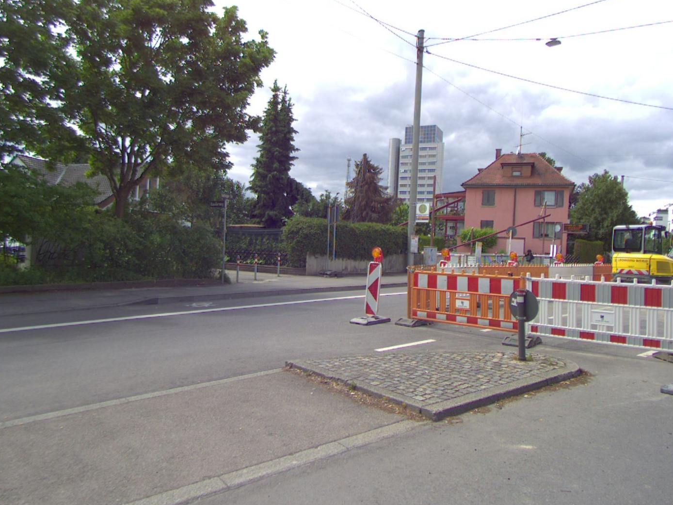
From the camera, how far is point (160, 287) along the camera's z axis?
1282cm

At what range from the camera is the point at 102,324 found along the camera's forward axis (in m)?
8.03

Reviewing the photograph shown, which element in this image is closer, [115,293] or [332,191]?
[115,293]

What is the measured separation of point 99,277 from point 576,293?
11.4 metres

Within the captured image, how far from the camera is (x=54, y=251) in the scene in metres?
14.8

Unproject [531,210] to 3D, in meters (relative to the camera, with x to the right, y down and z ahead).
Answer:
(18.34, -3.88, 46.61)

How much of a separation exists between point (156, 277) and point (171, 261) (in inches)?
32.2

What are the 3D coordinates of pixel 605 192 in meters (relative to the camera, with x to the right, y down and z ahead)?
(31.07, -6.72, 57.77)

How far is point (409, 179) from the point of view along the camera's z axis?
79.7 ft

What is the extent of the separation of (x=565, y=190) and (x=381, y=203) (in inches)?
1043

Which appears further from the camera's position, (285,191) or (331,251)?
(285,191)

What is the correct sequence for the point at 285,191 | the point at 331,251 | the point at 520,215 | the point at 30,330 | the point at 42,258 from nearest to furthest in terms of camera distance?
the point at 30,330
the point at 42,258
the point at 331,251
the point at 285,191
the point at 520,215

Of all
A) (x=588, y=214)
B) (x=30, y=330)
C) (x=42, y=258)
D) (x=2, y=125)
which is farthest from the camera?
(x=588, y=214)

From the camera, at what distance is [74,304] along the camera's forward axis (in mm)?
10037

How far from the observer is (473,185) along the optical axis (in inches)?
1911

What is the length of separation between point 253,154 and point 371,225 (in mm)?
7564

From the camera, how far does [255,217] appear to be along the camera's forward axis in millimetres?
25632

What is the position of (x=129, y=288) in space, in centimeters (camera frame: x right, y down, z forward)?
(-540, 91, 1208)

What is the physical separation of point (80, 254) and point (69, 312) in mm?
7170

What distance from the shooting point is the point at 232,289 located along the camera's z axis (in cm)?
1331

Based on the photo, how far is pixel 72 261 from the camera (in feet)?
45.2

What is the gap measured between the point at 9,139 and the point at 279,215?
16.0 m

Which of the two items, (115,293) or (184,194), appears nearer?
(115,293)
